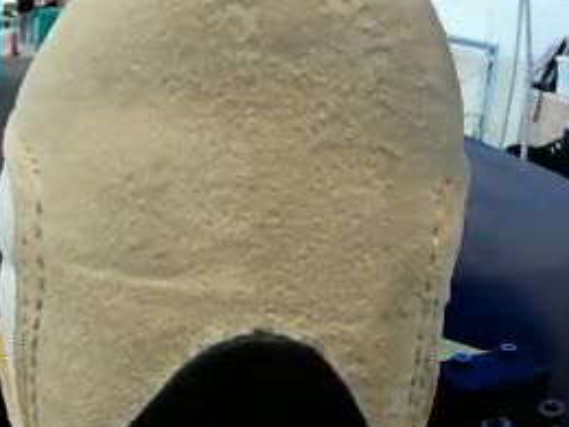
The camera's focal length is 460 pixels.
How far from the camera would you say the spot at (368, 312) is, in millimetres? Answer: Approximately 62 millimetres.
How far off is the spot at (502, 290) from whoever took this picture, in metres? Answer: Approximately 0.213 metres.
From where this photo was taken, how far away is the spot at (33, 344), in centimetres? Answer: Approximately 5.5 centimetres.
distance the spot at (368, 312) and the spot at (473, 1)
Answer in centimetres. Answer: Approximately 362.5 centimetres.
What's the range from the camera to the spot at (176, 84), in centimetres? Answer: Approximately 5.5 centimetres.
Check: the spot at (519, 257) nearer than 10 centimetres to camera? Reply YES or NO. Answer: NO.
